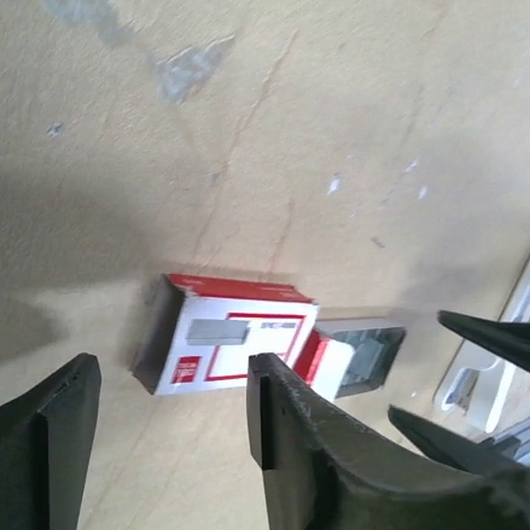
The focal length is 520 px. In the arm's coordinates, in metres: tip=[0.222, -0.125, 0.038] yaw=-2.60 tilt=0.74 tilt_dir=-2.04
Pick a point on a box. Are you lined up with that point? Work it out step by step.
Box: pixel (226, 320)
Going straight down, the gripper lands at: (126, 319)
Error right in the image ≈ 0.029 m
Error up in the image ≈ -0.004 m
Image right, in the arm's axes = (cos(yaw), sin(yaw)) = (cos(-2.60), sin(-2.60)) = (-0.857, -0.516)
Image up, in the arm's axes = (-sin(yaw), cos(yaw)) = (0.516, -0.857)
Move = error right × image right + error up × image up = 0.029 × (-0.857, -0.516) + (-0.004) × (0.516, -0.857) = (-0.027, -0.012) m
Target = tip + move = (0.222, -0.125) + (-0.027, -0.012) = (0.195, -0.137) m
Length of the move = √((-0.027)² + (-0.012)²) = 0.030 m
Lined up (within 0.02 m)? 0.030 ≥ 0.02, so no
